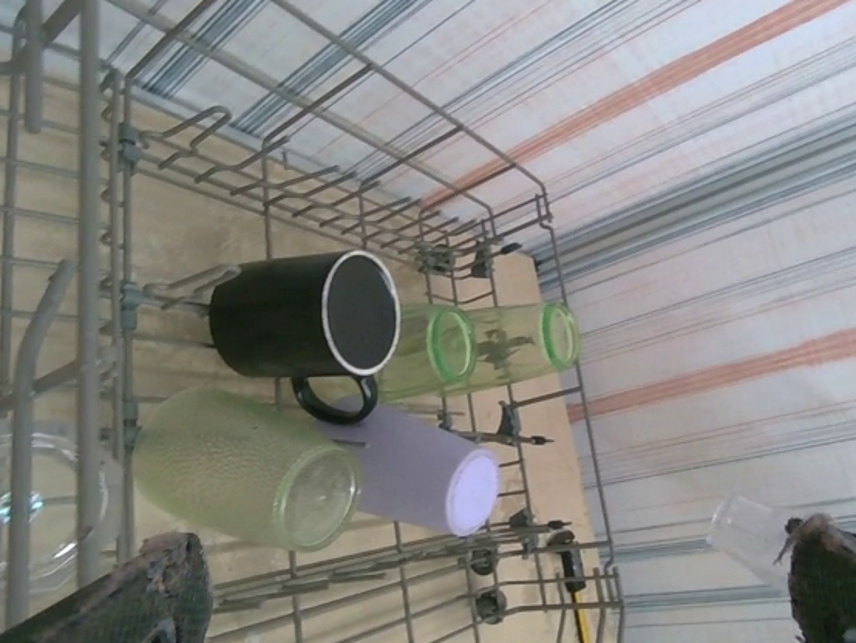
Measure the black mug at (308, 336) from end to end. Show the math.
Actual span: about 12.0 cm
Opposite edges: (212, 336), (397, 336)
Span in pixels = 397 - 212 = 185 px
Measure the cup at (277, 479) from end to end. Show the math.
Actual span: about 12.9 cm
Opposite edges: (140, 435), (355, 504)
Span in pixels = sqrt((355 - 140)^2 + (504 - 435)^2) = 226 px
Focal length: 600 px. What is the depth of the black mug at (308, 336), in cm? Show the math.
Depth = focal length * actual span / span in pixels = 600 * 12.0 / 185 = 38.9 cm
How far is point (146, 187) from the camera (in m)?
0.435
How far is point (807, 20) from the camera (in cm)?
56.5
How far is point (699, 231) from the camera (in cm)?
89.1
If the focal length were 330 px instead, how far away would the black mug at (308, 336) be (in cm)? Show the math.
Depth = focal length * actual span / span in pixels = 330 * 12.0 / 185 = 21.4 cm
